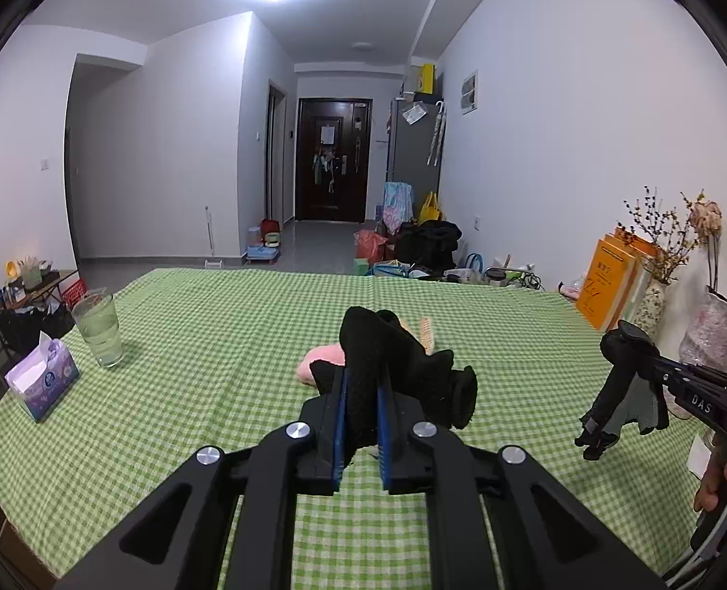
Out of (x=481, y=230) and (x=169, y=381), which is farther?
(x=481, y=230)

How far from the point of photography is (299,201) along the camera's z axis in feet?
15.44

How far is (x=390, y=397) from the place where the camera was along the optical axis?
0.09m

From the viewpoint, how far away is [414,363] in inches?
4.56

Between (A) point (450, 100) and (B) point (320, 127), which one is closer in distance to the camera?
(A) point (450, 100)

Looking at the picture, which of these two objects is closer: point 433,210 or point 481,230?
point 481,230

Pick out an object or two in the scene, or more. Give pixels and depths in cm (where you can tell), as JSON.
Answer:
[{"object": "black knit glove", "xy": [401, 370], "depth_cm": 11.4}, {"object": "tissue pack", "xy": [44, 378]}, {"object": "green checked tablecloth", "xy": [196, 361], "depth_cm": 39.2}]

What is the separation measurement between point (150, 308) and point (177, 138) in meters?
2.73

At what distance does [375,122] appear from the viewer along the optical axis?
13.719ft

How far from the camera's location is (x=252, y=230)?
2918 millimetres

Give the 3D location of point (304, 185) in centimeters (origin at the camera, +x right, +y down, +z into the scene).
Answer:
(-97.8, -183.2, 460.1)

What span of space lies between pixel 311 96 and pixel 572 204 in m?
4.54

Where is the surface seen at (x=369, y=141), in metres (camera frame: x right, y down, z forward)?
(0.111, -2.517, 4.321)

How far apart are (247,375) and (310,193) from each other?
185.24 inches

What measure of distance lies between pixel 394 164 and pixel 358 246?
3.279 feet

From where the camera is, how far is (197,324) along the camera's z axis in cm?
48.5

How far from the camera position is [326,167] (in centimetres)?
448.6

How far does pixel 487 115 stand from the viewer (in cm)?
160.4
